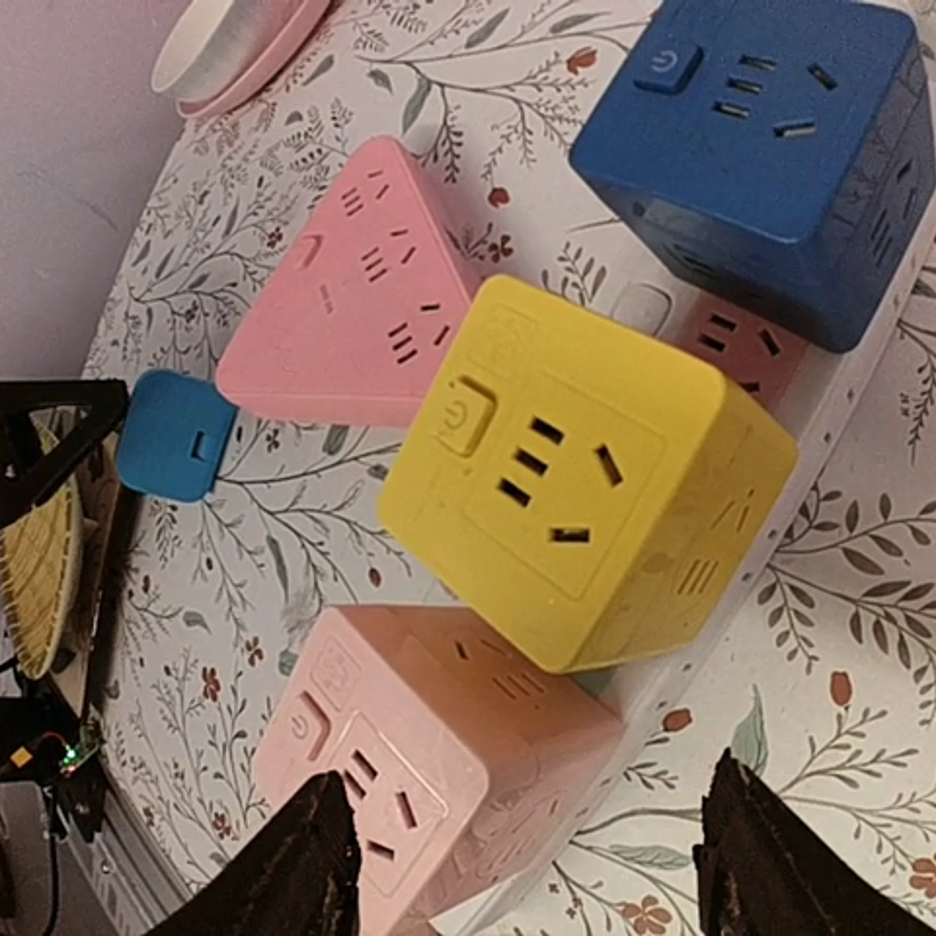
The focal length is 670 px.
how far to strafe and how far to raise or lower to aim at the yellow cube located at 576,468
0.3 inches right and 1.5 inches up

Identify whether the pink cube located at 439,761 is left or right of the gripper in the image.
Left

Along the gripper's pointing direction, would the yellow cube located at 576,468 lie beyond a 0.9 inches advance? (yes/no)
Yes

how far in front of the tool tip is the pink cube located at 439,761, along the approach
0.8 inches

